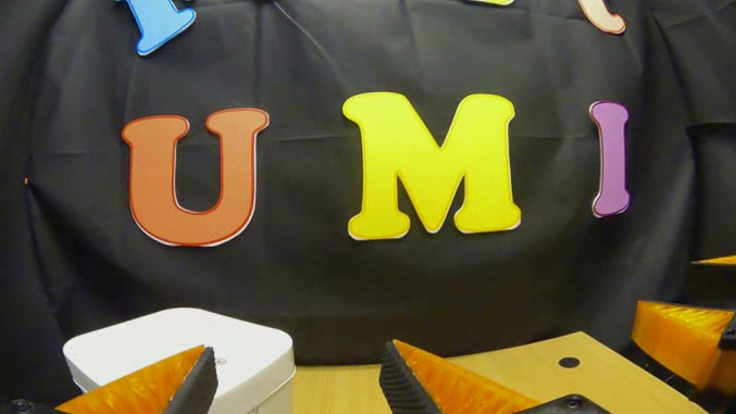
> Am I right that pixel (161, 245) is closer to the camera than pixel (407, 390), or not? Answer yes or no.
No.
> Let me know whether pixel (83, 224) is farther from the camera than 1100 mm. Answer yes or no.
No.
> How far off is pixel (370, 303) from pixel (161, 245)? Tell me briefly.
~425 mm
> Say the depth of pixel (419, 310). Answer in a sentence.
It's 643 mm away.
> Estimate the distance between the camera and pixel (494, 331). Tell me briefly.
683 mm from the camera.
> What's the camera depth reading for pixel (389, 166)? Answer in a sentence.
Pixel (389, 166) sits about 610 mm away.
